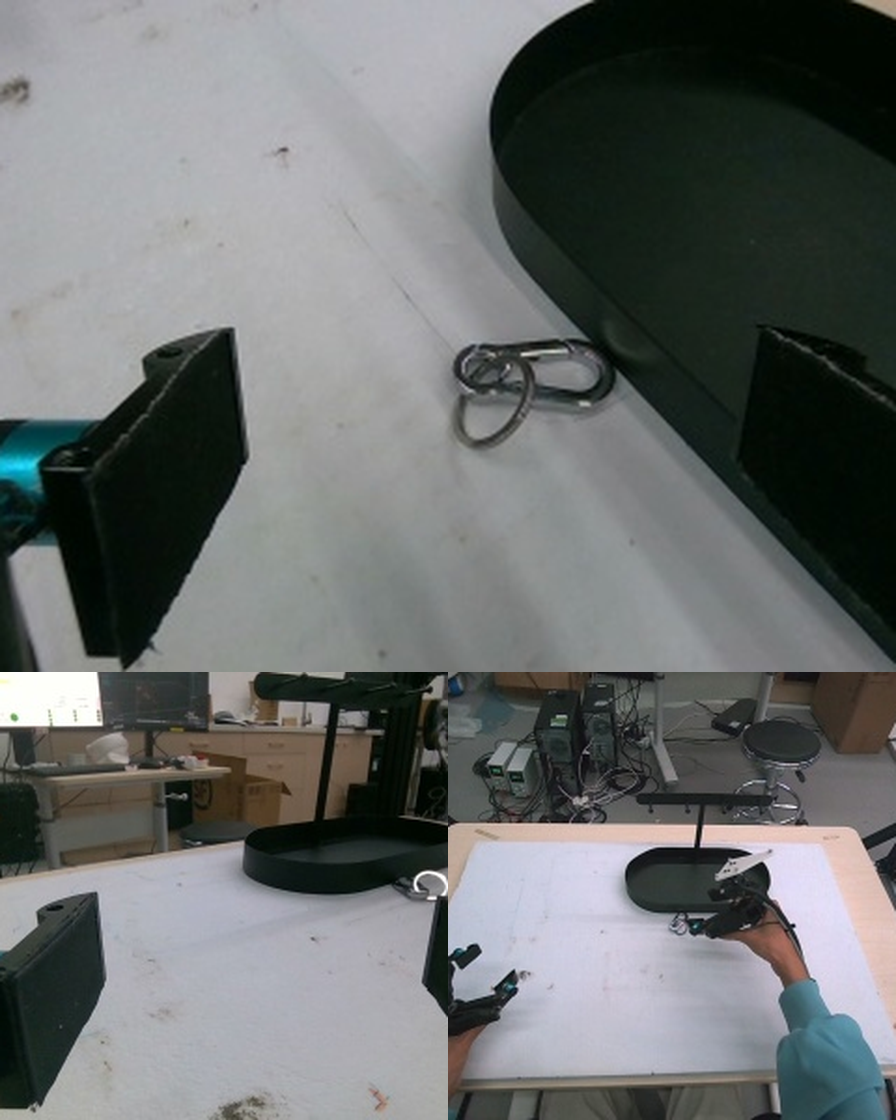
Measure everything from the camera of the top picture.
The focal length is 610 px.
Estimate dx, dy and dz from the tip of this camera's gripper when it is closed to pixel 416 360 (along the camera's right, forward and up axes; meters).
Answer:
(-0.015, 0.084, -0.001)

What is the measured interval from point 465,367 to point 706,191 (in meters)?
0.112

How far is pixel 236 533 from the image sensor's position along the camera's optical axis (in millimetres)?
171

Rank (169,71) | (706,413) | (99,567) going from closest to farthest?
(99,567) < (706,413) < (169,71)

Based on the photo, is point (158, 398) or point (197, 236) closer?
point (158, 398)

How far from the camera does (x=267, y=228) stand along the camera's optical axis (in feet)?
0.754

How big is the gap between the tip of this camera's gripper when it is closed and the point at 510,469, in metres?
0.072

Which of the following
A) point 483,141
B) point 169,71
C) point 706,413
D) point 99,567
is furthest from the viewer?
point 169,71

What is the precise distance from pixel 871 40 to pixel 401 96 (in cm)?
17.9

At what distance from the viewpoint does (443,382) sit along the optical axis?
0.627 ft

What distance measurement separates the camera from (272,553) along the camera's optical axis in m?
0.168

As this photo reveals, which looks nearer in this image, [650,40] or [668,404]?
[668,404]

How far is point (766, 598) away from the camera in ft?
0.505

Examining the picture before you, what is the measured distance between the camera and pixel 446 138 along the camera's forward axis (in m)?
0.247

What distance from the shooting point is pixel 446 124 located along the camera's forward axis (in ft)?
0.822

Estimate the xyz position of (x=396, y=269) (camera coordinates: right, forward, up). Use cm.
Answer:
(-1.9, 21.5, 2.3)

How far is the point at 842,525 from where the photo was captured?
3.19 inches

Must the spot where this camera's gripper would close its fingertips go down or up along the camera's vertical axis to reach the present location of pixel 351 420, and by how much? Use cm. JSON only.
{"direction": "down", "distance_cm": 2.0}

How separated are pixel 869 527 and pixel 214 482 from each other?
0.277 feet

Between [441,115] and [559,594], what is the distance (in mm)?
188

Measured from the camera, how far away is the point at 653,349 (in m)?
0.163

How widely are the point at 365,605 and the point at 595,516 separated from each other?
0.216ft

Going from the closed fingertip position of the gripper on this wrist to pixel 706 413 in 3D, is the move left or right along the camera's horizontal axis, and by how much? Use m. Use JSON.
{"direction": "right", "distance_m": 0.061}

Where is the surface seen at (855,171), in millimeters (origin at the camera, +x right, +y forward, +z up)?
(145, 221, 59)

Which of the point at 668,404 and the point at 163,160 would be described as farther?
the point at 163,160

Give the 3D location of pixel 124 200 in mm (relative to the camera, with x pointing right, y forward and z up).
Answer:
(-133, 244, 56)

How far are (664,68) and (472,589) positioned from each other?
0.219m
